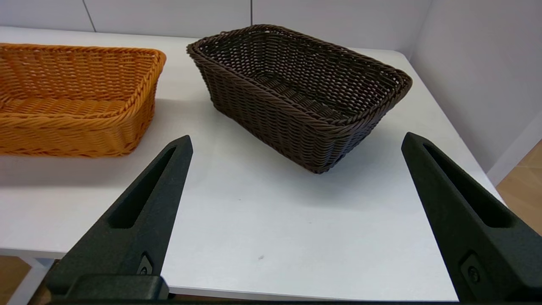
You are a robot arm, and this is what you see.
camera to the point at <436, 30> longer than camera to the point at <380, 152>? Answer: Yes.
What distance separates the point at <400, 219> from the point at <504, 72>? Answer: 11.6 in.
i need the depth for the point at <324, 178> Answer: 14.0 in.
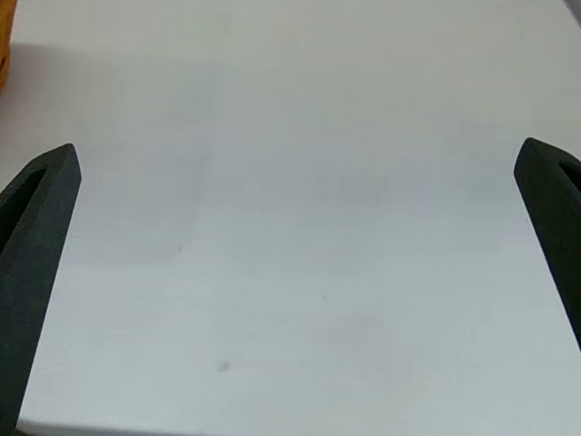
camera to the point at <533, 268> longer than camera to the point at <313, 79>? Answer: No.
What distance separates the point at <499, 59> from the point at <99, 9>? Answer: 14.0 in.
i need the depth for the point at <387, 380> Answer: 11.4 in.
